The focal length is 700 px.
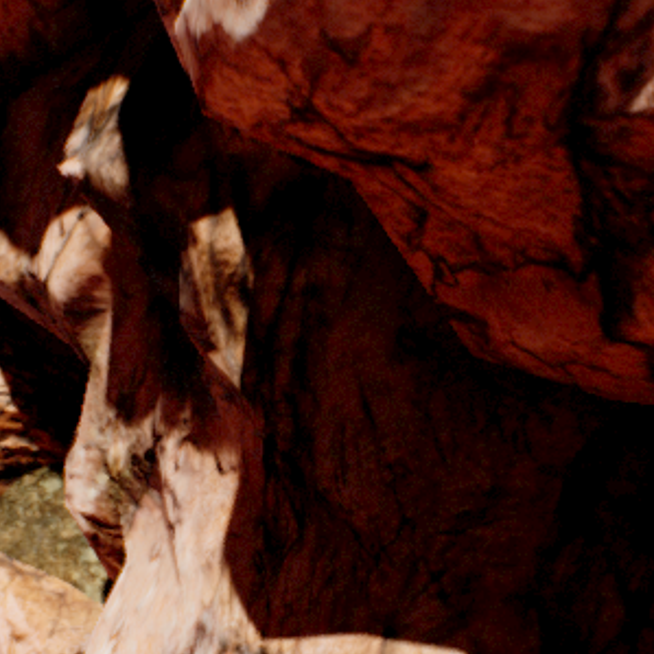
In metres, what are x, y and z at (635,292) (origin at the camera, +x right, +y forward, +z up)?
(2.88, 6.66, 0.27)

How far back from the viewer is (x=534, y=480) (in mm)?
8924

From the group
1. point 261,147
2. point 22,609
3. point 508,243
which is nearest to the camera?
point 508,243

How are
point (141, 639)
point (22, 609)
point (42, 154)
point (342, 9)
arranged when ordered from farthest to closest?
point (22, 609), point (42, 154), point (141, 639), point (342, 9)

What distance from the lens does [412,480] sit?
10.2 m

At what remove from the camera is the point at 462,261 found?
9.02 meters

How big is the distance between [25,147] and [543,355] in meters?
20.1

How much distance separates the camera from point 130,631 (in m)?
15.4

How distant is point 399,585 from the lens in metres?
9.64

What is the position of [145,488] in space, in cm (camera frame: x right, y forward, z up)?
(-485, 1824, -442)

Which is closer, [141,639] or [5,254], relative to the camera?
[141,639]

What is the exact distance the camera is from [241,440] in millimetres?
13649

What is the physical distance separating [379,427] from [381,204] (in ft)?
11.3

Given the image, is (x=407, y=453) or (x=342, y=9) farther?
(x=407, y=453)

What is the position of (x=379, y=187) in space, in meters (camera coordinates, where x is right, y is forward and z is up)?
(0.66, 9.15, 1.66)

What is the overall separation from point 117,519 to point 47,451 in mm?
9871

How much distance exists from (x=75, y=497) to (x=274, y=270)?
1149 centimetres

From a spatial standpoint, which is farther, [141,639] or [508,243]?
[141,639]

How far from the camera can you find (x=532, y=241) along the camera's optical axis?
7.76 m

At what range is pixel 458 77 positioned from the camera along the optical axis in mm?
6271

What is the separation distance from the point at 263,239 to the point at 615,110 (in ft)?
26.9

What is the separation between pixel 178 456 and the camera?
16.2m

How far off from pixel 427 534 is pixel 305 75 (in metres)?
6.24
